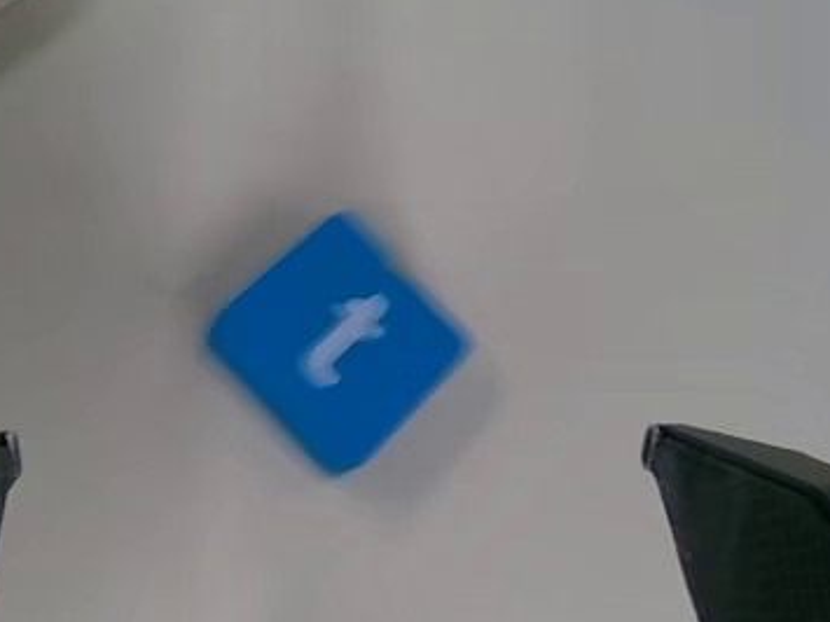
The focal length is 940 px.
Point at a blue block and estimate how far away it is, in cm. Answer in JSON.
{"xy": [333, 337], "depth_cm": 16.5}
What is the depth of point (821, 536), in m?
0.072
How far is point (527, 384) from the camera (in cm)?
18.6
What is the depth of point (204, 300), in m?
0.179
